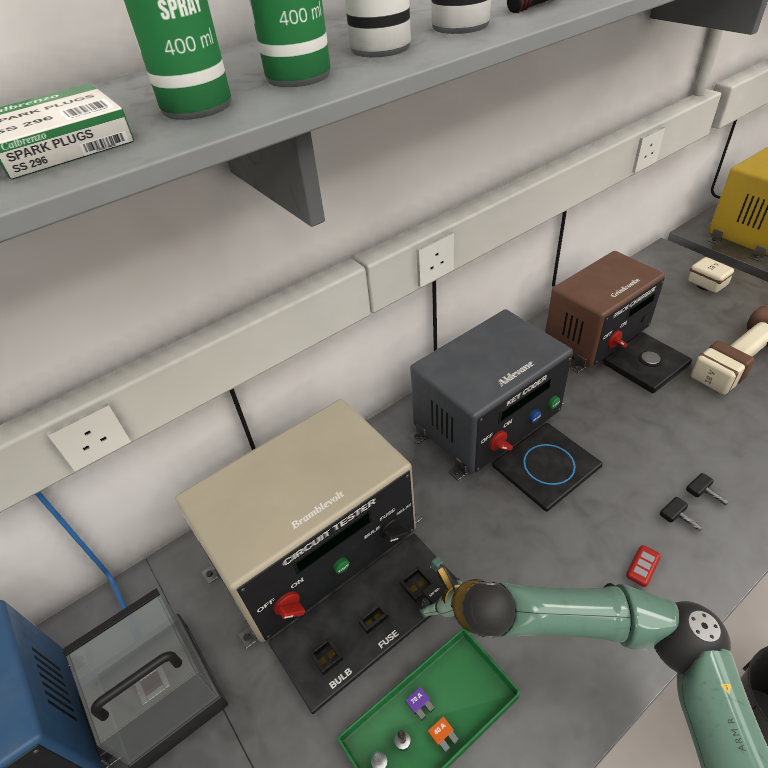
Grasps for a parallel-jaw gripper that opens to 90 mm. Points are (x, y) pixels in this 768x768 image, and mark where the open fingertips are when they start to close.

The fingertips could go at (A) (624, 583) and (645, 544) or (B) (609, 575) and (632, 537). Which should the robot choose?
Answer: A

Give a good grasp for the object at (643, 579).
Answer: [[625, 558], [659, 577]]

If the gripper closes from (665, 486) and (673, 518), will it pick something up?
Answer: No

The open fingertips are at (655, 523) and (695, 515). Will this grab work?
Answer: Yes

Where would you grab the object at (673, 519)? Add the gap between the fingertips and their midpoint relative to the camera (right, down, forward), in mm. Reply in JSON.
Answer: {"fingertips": [[668, 495], [677, 529]], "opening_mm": 68, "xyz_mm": [512, 227, 1017]}

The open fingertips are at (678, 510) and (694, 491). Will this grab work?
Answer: No

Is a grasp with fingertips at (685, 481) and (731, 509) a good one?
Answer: Yes

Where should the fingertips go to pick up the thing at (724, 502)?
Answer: [[689, 502], [716, 478]]

